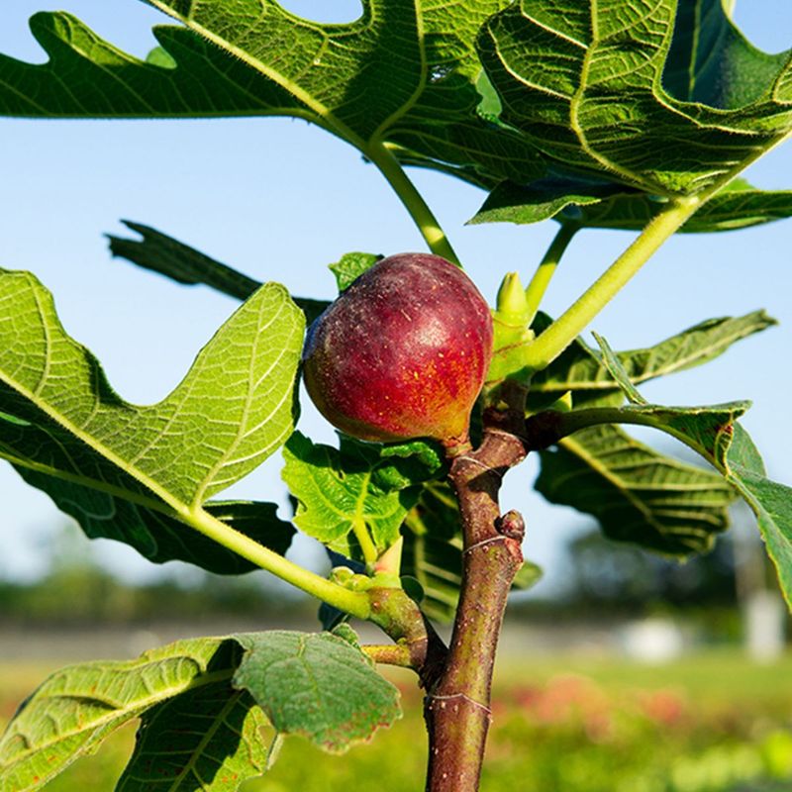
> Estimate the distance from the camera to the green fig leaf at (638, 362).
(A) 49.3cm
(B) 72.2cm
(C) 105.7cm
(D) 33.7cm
(A)
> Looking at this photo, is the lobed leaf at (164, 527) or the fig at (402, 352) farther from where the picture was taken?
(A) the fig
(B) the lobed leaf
(B)
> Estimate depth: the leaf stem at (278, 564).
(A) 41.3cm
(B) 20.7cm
(A)
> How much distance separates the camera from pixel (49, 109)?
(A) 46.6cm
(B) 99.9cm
(A)
